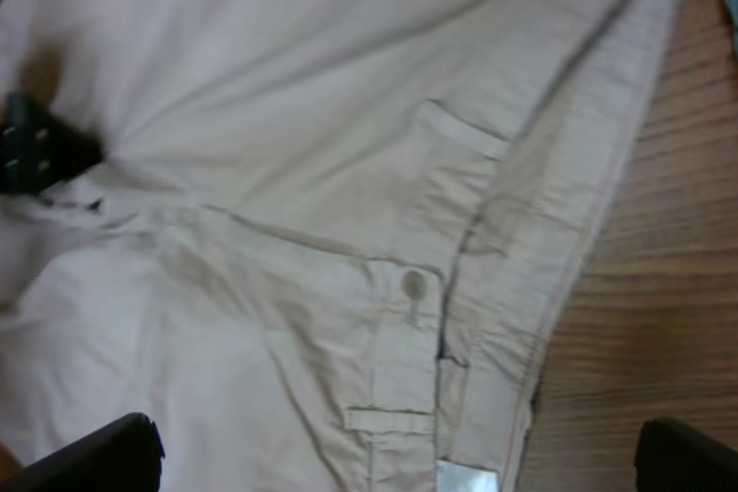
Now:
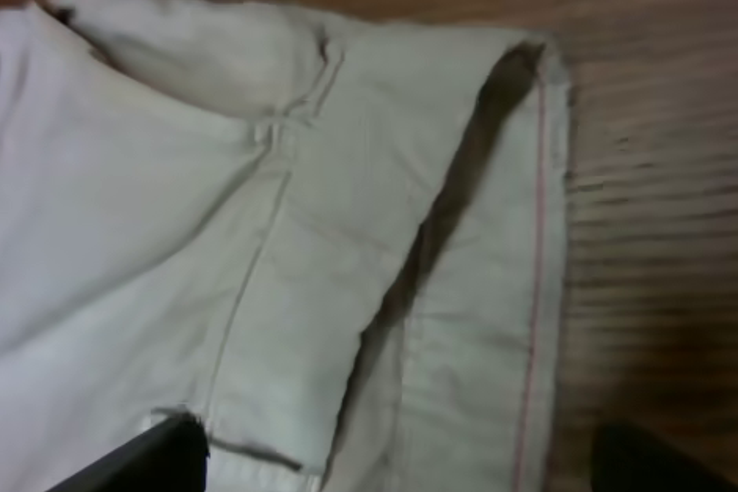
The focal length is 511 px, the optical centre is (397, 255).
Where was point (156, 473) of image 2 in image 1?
on the gripper
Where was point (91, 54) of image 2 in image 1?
out of view
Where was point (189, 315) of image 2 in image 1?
[306, 78]
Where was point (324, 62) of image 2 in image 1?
out of view
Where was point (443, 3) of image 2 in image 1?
out of view
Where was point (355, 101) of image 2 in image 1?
out of view
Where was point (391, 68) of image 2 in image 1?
out of view
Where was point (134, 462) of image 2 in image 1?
on the gripper
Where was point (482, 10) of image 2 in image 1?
out of view
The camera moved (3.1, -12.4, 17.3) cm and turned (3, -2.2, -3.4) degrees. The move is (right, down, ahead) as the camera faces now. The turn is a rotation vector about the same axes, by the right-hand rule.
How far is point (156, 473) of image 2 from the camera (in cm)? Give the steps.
Same point in image 1: it moves with the camera, so can't triangulate
Depth ≈ 7.7 cm
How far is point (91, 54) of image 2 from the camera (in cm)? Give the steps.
Same point in image 1: out of view, so can't triangulate
Depth ≈ 20.1 cm
